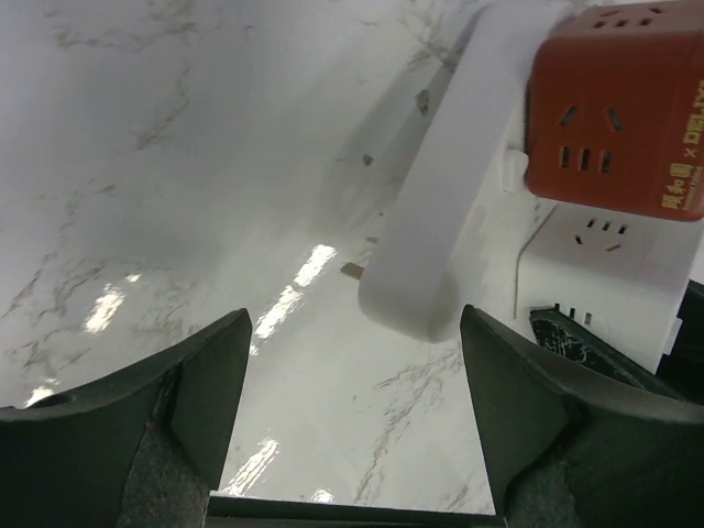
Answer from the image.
I need the actual distance from the surface at 351,452 to the surface at 40,262, not the on-screen one.
(A) 208 mm
(B) 100 mm
Answer: A
How far away does the surface at 178,193 sit from the point where this was shot?
(A) 243 mm
(B) 146 mm
Answer: B
What's the distance from my viewpoint to the surface at 629,118?
(A) 129 mm
(B) 198 mm
(C) 305 mm
Answer: A
